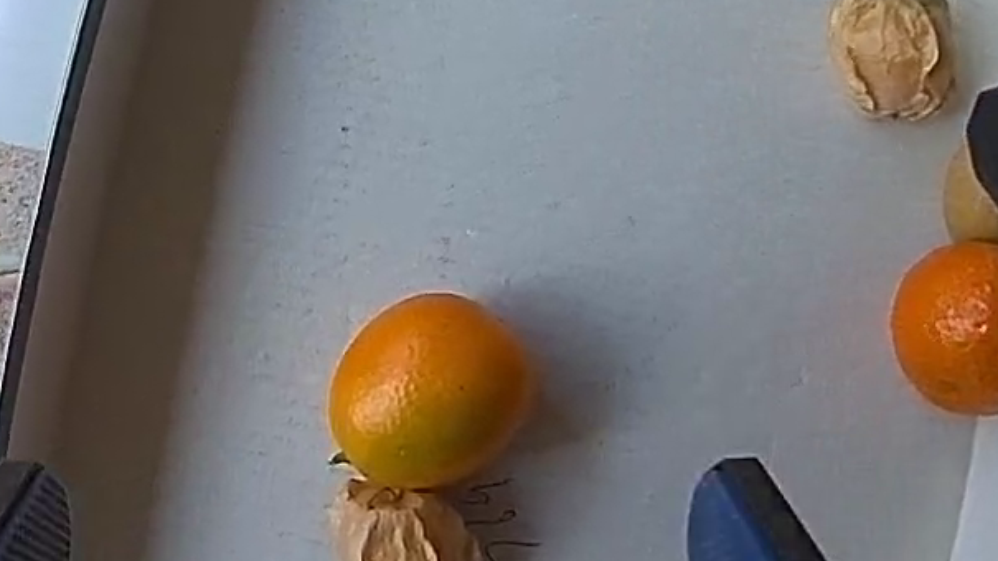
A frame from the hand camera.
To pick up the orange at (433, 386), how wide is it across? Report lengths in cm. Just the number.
3.8

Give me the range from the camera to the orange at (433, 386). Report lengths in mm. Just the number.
176

